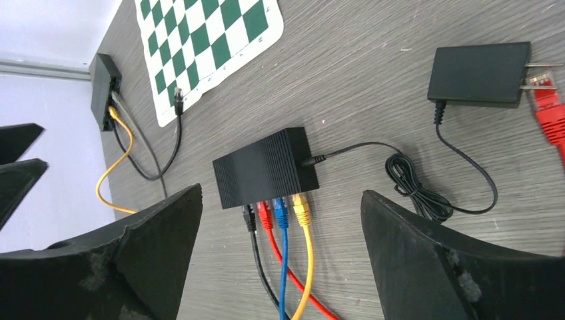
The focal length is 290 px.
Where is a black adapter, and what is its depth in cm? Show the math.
Position in the image: (477, 71)
Edges: (477, 105), (481, 45)
Span in the image = sqrt((481 - 477)^2 + (105 - 45)^2) = 60 px
True span: about 3.6 cm
Depth = focal length * true span / span in the image = 290 * 3.6 / 60 = 17.4 cm
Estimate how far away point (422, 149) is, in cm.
22.3
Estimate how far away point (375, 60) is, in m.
0.243
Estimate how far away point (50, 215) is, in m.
0.731
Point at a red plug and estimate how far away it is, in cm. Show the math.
Position in the image: (265, 213)
Edges: (263, 201), (267, 229)
Span in the image = sqrt((267 - 263)^2 + (229 - 201)^2) = 28 px
True span: about 3.2 cm
Depth = focal length * true span / span in the image = 290 * 3.2 / 28 = 33.1 cm
